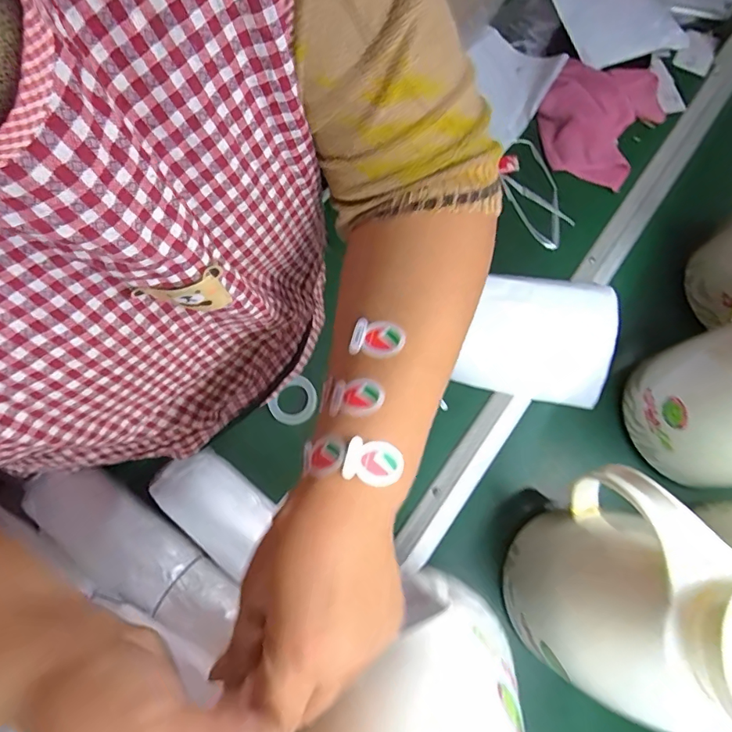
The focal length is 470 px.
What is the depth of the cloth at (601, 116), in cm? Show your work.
Edges: (614, 68), (614, 191)
Actual size ≈ 16.9 cm
Apparent size = 191 − 68 = 123 px
Distance from the camera = focal length × actual size / apparent size = 470 × 16.9 / 123 = 64.6 cm
